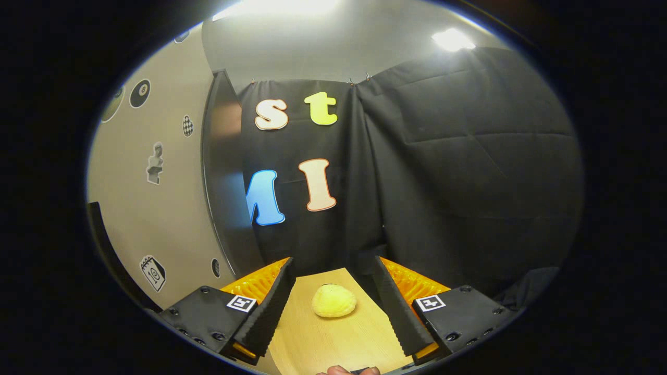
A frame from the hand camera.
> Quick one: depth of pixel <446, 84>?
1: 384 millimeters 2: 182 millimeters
2: 182 millimeters
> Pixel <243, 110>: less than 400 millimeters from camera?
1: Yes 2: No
1: Yes
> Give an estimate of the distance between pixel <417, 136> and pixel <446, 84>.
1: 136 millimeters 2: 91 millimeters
1: 136 millimeters
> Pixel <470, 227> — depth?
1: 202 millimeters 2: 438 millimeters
1: 202 millimeters
